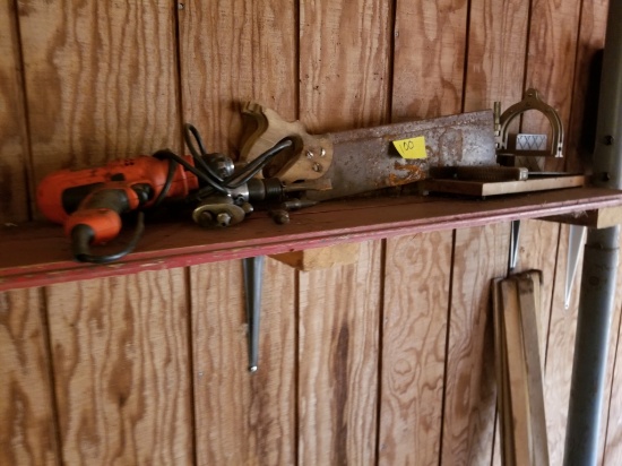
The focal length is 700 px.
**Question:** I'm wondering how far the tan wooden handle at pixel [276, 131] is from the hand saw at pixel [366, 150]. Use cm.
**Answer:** approx. 15.1 centimeters

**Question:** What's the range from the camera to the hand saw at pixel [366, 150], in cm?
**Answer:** approx. 110.6 centimeters

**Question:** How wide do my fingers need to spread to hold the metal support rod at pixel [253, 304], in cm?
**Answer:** approx. 2.2 centimeters

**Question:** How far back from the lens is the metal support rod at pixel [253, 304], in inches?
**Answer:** approx. 44.2 inches

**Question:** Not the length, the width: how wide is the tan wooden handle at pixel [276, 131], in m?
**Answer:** approx. 0.093 meters

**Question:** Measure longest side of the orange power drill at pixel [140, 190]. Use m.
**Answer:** approx. 0.313 meters

